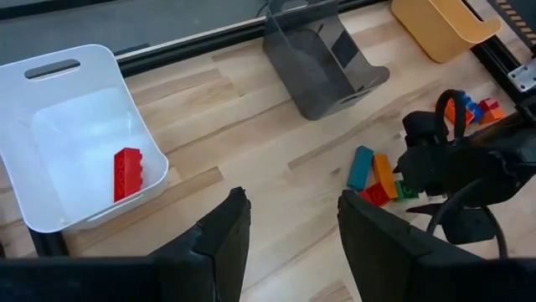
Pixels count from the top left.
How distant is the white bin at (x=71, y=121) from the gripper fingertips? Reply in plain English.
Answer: Around 0.385 meters to the white bin at (x=71, y=121).
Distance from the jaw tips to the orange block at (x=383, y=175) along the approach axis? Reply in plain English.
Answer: 0.302 meters forward.
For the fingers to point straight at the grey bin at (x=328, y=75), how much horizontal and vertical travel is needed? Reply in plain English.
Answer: Move 0.096 meters to the right and 0.021 meters up to align with the grey bin at (x=328, y=75).
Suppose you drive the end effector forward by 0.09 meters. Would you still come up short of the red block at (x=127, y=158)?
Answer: Yes
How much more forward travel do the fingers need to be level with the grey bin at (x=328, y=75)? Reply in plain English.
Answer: Still 0.422 meters.
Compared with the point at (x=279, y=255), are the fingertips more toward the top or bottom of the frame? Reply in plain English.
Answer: The fingertips are nearer the top of the frame than the point at (x=279, y=255).
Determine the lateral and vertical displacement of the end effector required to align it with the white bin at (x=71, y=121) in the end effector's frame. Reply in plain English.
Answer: The in-plane displacement from the gripper axis to the white bin at (x=71, y=121) amounts to 0.281 meters to the left and 0.028 meters down.
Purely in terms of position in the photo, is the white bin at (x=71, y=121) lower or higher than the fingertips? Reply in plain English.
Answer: The white bin at (x=71, y=121) is higher in the photo.
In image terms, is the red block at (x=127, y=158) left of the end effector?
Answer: Yes
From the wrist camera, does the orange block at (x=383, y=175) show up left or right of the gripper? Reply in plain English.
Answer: Right, no doubt.
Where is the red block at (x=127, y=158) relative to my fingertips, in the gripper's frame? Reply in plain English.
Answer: Using the gripper's own axes, the move from the fingertips to the red block at (x=127, y=158) is 0.186 meters to the left, 0.063 meters down and 0.212 meters forward.
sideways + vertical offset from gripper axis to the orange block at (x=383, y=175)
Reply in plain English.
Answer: To line the gripper up with the orange block at (x=383, y=175) in its own frame, it should move 0.172 meters to the right and 0.127 meters down.
